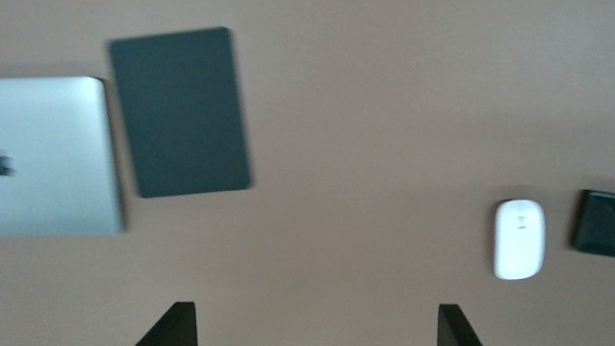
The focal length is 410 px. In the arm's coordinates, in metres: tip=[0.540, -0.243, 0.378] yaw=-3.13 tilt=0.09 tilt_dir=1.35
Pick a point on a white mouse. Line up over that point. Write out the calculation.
White mouse: at (520, 219)
Going straight down, the gripper lands at: (341, 165)
Offset right in the picture ≈ 0.229 m
Offset up in the picture ≈ -0.070 m
Picture right, in the arm's axes = (cos(yaw), sin(yaw)) = (cos(-3.13), sin(-3.13)) = (-1.000, -0.012)
Picture up, in the arm's axes = (-sin(yaw), cos(yaw)) = (0.012, -1.000)
Move = offset right * picture right + offset up * picture up = 0.229 * (-1.000, -0.012) + (-0.070) * (0.012, -1.000) = (-0.230, 0.067) m
Goal = tip + move = (0.540, -0.243) + (-0.230, 0.067) = (0.310, -0.176) m
Length of the move = sqrt((-0.230)^2 + 0.067^2) = 0.240 m
Lined up to begin with (within 0.02 m)? 0.240 >= 0.02, so no
